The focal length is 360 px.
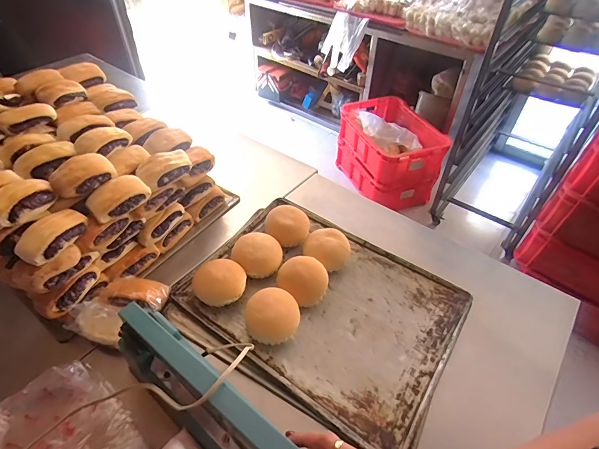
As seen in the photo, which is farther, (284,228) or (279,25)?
(279,25)

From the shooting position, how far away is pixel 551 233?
1301 millimetres

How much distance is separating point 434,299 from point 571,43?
5.369 feet

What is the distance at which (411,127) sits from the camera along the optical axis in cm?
191.7

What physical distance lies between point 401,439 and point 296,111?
234.6cm

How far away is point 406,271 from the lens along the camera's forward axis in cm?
69.3

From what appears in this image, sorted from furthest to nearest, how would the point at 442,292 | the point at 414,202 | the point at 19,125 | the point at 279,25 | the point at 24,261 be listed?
the point at 279,25, the point at 414,202, the point at 19,125, the point at 442,292, the point at 24,261

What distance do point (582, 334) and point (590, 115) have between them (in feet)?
2.82

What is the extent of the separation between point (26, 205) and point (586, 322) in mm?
1877

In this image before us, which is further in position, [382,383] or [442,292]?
[442,292]

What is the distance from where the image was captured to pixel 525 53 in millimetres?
1766

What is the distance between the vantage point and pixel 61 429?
0.47 m

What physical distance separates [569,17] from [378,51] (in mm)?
878

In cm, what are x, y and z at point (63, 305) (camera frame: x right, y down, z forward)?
(-39.3, 13.4, 57.8)

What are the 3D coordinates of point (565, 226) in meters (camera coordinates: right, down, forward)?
(0.909, 0.006, 1.248)

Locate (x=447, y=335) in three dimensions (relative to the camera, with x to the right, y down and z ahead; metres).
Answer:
(0.248, 0.185, 0.605)

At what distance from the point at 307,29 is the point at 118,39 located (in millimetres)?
1255

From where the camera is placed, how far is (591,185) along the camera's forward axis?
1144 mm

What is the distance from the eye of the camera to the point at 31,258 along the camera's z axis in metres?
0.53

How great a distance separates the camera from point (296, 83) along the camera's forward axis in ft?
8.18

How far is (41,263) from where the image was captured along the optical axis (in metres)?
0.53

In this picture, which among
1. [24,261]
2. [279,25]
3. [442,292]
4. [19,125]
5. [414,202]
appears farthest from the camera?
[279,25]

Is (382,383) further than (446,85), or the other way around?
(446,85)
